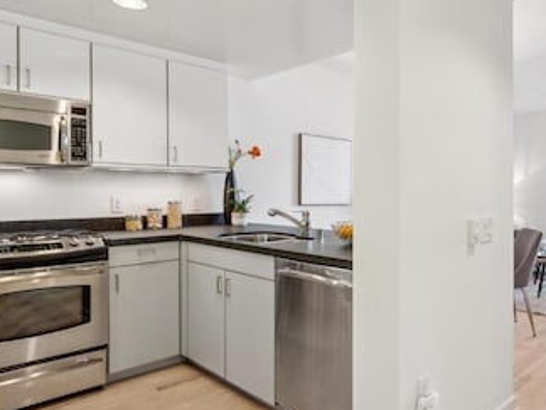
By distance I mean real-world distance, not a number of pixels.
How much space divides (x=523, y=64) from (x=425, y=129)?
3595 millimetres

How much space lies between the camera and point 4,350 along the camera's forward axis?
9.17 feet

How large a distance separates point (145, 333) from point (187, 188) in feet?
4.34

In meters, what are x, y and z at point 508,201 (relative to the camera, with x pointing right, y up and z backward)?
(1.26, 0.02, -2.25)

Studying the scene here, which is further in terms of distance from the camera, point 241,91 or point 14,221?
point 241,91

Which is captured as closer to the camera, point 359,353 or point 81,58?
point 359,353

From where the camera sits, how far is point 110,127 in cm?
341

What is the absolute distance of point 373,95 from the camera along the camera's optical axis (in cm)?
177

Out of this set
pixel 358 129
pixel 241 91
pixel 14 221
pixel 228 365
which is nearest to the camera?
pixel 358 129

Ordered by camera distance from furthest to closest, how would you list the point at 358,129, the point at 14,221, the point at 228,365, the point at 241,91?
the point at 241,91, the point at 14,221, the point at 228,365, the point at 358,129

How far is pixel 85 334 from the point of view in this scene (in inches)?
119

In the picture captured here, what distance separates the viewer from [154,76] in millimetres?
3600

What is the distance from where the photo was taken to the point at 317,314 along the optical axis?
216 cm

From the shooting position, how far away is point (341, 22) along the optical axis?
2897 mm

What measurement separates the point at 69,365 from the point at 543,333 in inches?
137

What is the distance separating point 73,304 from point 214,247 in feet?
2.80

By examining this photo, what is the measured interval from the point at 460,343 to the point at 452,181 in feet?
2.44

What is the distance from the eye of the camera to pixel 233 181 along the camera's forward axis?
13.4ft

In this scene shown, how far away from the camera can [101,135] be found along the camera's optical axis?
338 cm

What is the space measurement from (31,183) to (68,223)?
1.16 feet

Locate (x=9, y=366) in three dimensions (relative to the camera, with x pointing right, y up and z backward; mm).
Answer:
(-1366, -867, -2807)

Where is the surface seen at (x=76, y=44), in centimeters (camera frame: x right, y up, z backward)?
(-124, 105, -331)

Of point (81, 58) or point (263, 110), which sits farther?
point (263, 110)
